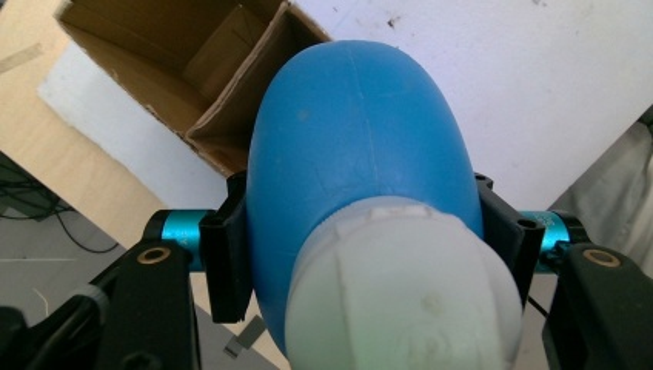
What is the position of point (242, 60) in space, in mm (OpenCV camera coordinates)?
(-87, -128, 344)

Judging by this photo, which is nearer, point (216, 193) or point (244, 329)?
point (216, 193)

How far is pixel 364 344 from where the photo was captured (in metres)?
0.051

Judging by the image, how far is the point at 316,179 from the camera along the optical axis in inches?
3.17

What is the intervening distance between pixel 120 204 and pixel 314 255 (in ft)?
1.349

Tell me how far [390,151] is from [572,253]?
0.046m

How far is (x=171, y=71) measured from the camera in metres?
0.324

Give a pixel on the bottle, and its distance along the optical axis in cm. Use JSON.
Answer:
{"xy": [361, 153], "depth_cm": 8.1}

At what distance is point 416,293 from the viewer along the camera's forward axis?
0.053m

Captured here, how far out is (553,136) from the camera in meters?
0.348

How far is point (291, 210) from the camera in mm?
81

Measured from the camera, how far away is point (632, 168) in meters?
0.421

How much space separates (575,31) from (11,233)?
5.312ft

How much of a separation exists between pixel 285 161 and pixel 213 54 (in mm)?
310

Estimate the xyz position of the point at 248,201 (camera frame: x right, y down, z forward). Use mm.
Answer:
(-22, 4, 92)

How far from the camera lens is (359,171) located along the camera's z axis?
0.079 metres

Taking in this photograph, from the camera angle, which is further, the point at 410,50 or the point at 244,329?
the point at 244,329

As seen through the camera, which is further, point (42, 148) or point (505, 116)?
point (42, 148)
